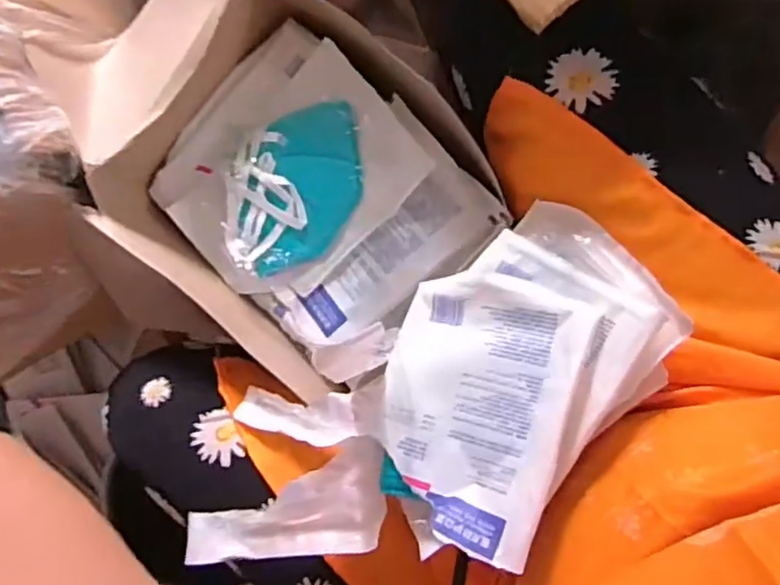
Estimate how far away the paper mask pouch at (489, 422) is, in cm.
38.2
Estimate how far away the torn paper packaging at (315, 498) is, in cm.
43.0
